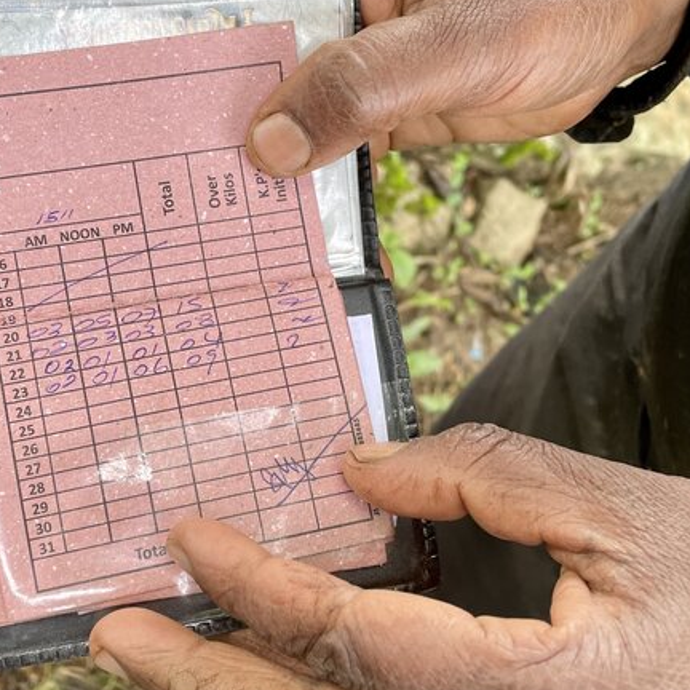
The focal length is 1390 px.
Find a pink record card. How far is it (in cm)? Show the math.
Location: (136, 321)
Endpoints: (79, 48), (189, 590)
Size in the image = √((189 - 79)² + (590 - 48)²) = 553 px
Physical size ≈ 14.6 cm
Depth = focal length × physical size / size in the image = 1390 × 14.6 / 553 = 36.7 cm
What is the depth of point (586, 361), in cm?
48.4
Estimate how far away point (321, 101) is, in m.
0.36
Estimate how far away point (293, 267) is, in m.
0.38
